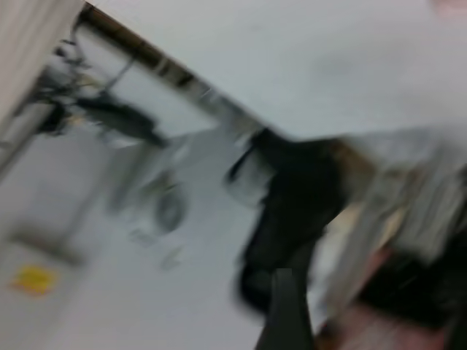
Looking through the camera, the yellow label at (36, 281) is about 229.2 cm away.
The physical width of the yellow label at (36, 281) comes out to 18.2 cm.
